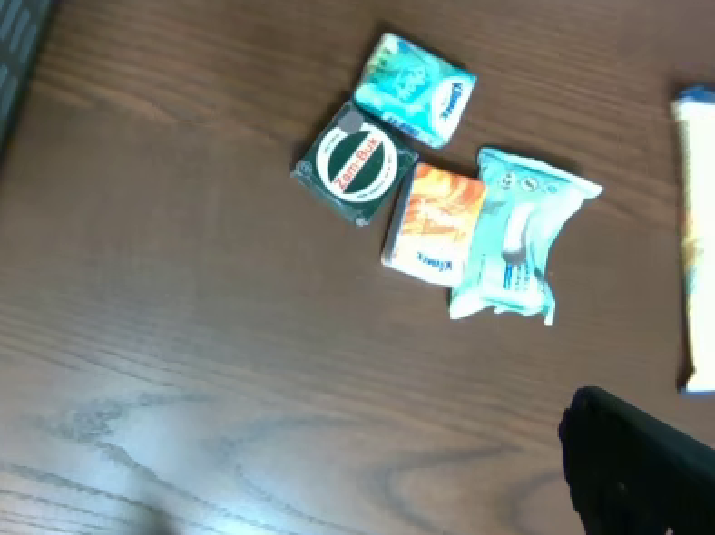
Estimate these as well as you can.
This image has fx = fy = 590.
the green packet at (354, 165) left or right of hand ... right
measured fingertip distance to the pale mint soft plastic packet at (536, 194) (centimetres) ... 35.7
end effector to the green packet at (354, 165) axial (centimetres) ... 30.6
